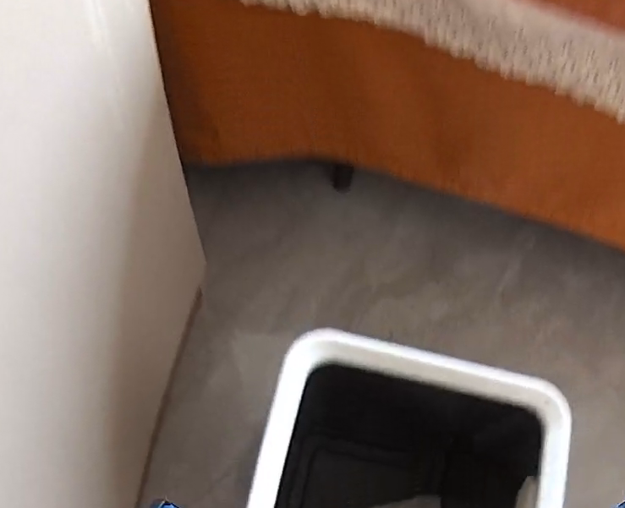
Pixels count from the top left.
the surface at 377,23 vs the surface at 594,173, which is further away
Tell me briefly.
The surface at 594,173 is deeper.
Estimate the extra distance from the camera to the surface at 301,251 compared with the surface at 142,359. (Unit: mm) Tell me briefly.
Around 270 millimeters, I think.
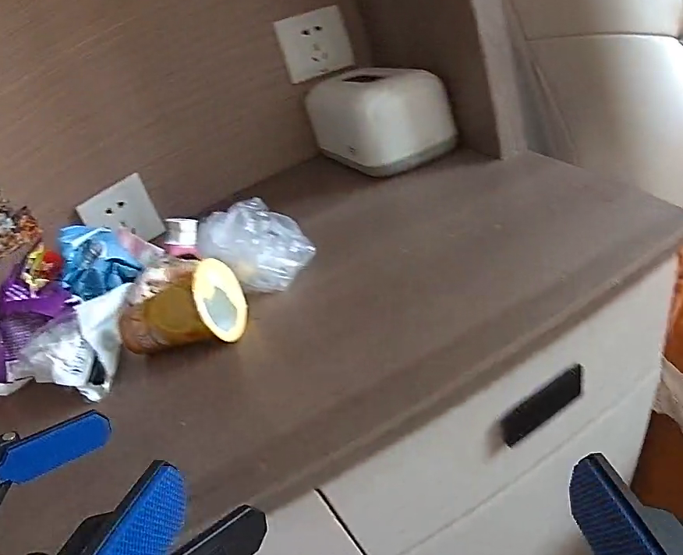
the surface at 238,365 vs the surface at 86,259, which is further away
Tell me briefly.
The surface at 86,259 is deeper.
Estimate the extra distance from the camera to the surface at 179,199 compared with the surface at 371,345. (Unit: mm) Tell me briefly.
Around 287 millimeters, I think.
